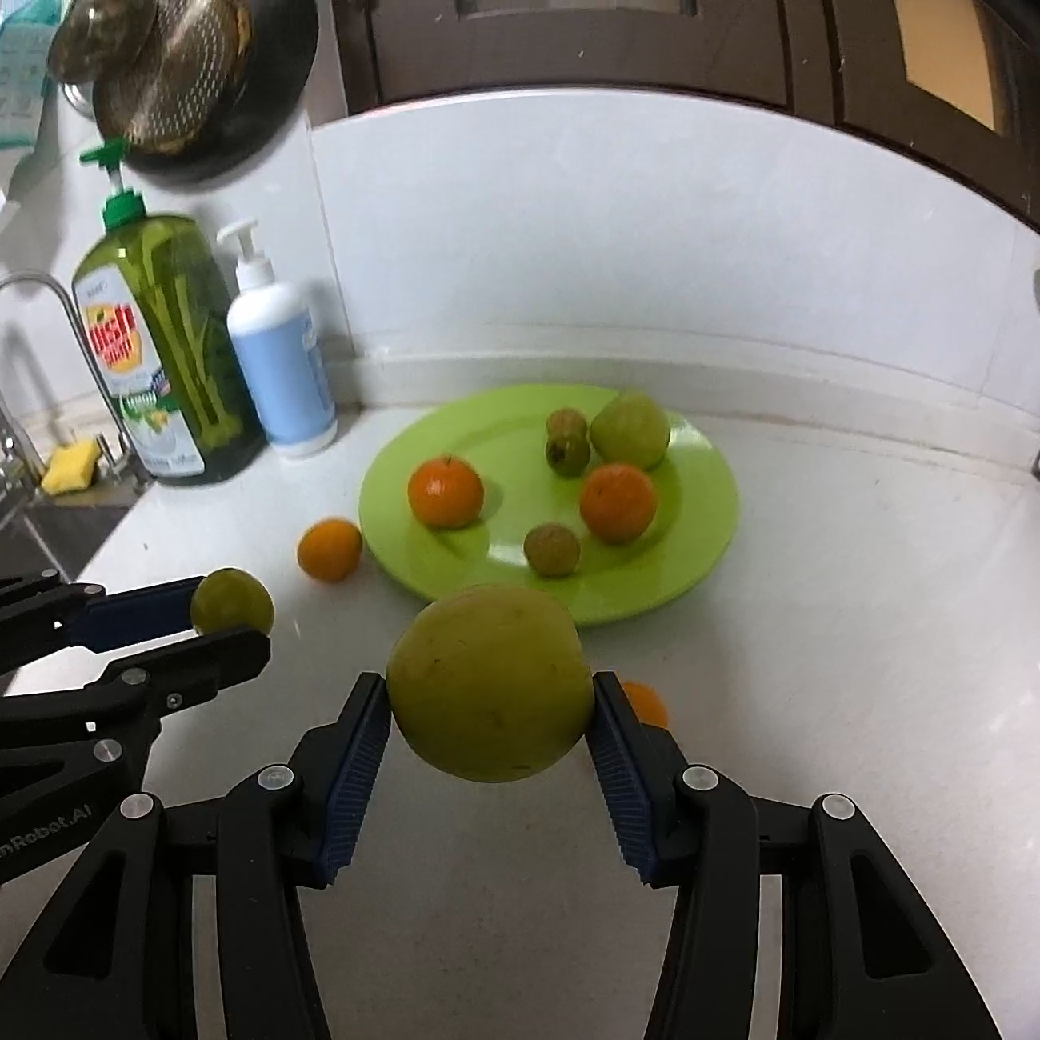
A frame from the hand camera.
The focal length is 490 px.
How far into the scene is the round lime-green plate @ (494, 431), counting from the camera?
33.9 centimeters

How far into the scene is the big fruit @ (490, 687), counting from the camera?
9.8 centimeters

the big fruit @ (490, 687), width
4.5 centimeters

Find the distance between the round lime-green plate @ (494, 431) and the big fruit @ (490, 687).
26.5 centimeters

